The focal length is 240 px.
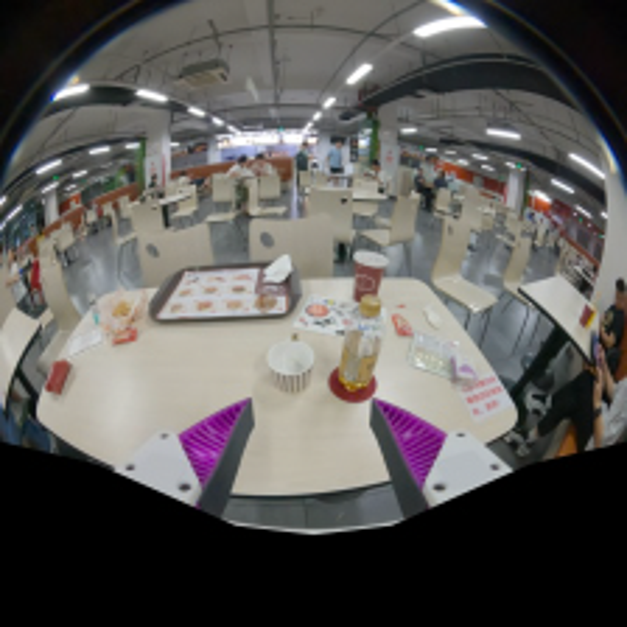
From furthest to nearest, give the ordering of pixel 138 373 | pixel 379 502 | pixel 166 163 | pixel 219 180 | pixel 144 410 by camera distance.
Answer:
1. pixel 166 163
2. pixel 219 180
3. pixel 379 502
4. pixel 138 373
5. pixel 144 410

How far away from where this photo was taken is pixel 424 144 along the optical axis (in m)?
6.21

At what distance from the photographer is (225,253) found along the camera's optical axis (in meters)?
2.83

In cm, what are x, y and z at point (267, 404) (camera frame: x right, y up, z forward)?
(-8.2, -15.8, 39.3)

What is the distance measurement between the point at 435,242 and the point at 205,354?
405.3 cm

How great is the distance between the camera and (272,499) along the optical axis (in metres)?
0.28

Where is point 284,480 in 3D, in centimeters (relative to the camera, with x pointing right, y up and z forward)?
(-4.4, -23.9, 28.5)

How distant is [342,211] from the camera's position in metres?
1.76

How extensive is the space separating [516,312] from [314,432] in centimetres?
288.6

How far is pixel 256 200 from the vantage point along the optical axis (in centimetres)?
268.0

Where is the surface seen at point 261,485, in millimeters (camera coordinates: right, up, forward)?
(-75, -245, 275)

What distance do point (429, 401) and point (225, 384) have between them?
0.38 m

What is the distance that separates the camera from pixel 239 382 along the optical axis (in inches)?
16.82

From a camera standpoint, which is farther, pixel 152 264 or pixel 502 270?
pixel 502 270

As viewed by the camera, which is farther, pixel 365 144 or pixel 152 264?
pixel 365 144

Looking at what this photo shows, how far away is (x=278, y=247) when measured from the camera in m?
0.93

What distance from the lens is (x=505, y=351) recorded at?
157.8 cm

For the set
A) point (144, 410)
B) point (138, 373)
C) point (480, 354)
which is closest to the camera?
point (144, 410)

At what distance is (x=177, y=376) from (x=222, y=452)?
1.363ft

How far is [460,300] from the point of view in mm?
1274

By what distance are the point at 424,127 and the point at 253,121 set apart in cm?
534.0

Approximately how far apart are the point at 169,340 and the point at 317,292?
416 mm

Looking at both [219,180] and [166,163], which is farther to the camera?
[166,163]
